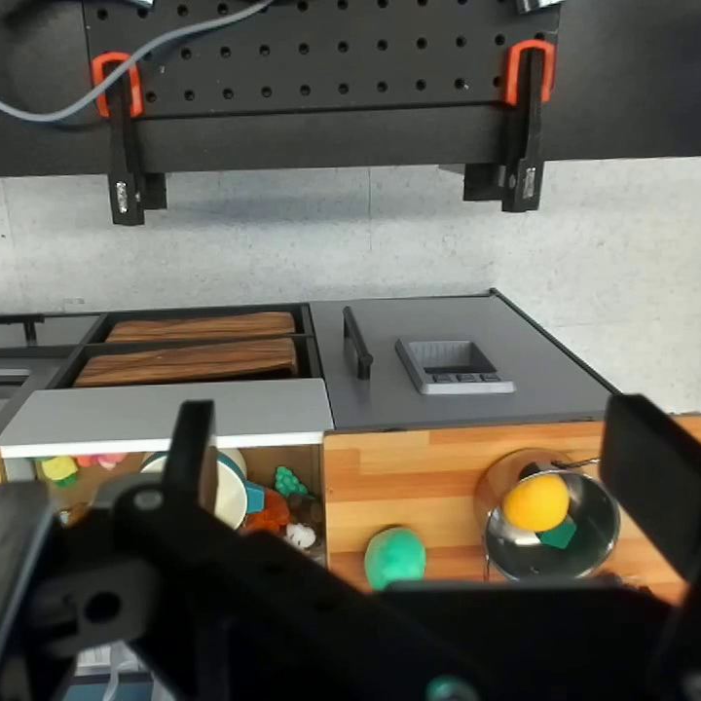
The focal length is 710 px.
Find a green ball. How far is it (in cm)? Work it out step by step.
Pixel: (394, 561)
Opposite edges: (364, 564), (424, 548)
Apparent size = √((424 − 364)² + (564 − 548)²) = 62 px
Physical size ≈ 6.4 cm
Depth = focal length × physical size / apparent size = 710 × 6.4 / 62 = 73.3 cm
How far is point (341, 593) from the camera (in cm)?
8.9
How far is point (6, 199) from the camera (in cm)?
121.0
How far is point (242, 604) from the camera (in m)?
0.089
